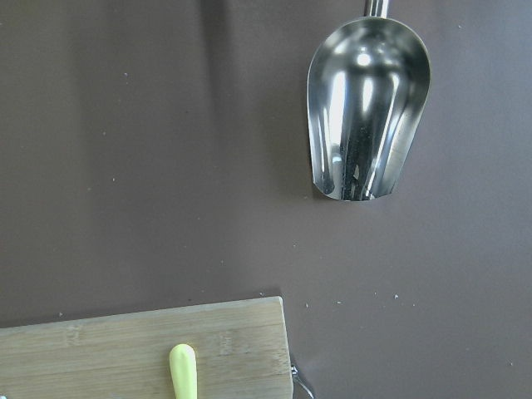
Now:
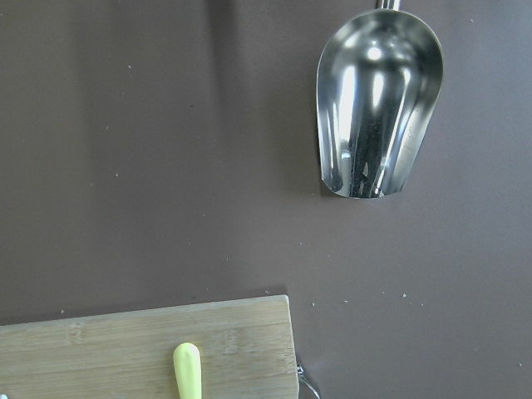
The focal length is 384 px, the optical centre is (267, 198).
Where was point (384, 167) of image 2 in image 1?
[374, 170]
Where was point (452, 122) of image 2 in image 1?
[441, 126]
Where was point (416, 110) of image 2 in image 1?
[405, 115]
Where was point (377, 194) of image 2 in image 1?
[368, 197]
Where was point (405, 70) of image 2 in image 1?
[394, 75]
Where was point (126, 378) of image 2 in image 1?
[123, 379]
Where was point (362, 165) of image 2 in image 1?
[353, 169]
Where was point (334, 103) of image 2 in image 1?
[325, 108]
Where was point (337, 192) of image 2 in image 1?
[329, 195]
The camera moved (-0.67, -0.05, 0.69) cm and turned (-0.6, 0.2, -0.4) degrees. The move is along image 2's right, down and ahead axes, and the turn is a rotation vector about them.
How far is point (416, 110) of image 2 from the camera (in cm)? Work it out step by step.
In image 1: (405, 115)
Lens distortion: small
Without the rotation = (405, 115) rotated by (0.6, -0.2, 0.4) degrees = (404, 112)
Shift in x = 404 - 416 = -12 px
Pixels from centre = 404 - 267 = 137 px
Depth = (focal length × move right - pixels from centre × move ahead) / shift = (384 × (-0.67) - 137 × 0.69) / (-12) = (-257.28 - 94.53) / (-12) = -351.81 / (-12) = 29.3 cm
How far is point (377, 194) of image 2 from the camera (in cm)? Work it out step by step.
In image 1: (368, 197)
Lens distortion: small
Without the rotation = (368, 197) rotated by (0.6, -0.2, 0.4) degrees = (367, 194)
Shift in x = 367 - 377 = -10 px
Pixels from centre = 367 - 267 = 100 px
Depth = (focal length × move right - pixels from centre × move ahead) / shift = (384 × (-0.67) - 100 × 0.69) / (-10) = (-257.28 - 69) / (-10) = -326.28 / (-10) = 32.6 cm
